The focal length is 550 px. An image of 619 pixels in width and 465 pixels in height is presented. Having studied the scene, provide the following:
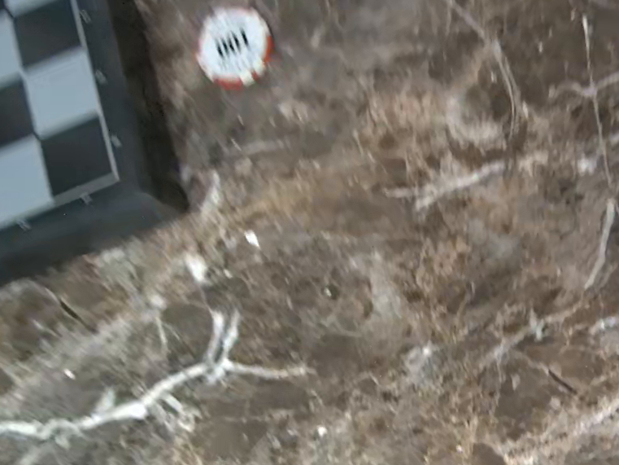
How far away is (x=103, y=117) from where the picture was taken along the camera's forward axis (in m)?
0.315

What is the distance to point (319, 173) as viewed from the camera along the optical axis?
0.299 meters

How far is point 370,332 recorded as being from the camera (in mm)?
266

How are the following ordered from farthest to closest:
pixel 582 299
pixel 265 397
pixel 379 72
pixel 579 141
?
1. pixel 379 72
2. pixel 265 397
3. pixel 579 141
4. pixel 582 299

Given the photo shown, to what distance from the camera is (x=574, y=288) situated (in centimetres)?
23.3

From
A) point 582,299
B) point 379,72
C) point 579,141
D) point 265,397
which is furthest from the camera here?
point 379,72

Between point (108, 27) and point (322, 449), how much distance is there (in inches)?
8.63

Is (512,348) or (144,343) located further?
(144,343)

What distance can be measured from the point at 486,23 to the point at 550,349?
0.161m

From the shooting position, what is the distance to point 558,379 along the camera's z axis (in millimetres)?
225

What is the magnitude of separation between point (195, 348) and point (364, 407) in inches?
3.58

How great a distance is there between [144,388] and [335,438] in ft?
0.331

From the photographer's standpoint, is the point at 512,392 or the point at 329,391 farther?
the point at 329,391

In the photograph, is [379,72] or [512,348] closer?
[512,348]

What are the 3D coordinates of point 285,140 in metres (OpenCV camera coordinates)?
(-0.009, -0.042, 0.311)

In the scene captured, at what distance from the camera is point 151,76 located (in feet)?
1.131

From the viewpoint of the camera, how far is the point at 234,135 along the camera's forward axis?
0.323 metres

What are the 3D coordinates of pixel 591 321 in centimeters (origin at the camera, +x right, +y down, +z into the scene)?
(12.7, 3.6, 22.6)

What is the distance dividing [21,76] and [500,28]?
23.8 centimetres

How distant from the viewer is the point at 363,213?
0.284 metres

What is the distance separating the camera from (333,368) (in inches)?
10.57

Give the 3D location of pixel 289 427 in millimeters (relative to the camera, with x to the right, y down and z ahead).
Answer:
(-9, 87, 269)

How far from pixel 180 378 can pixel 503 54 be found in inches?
8.73
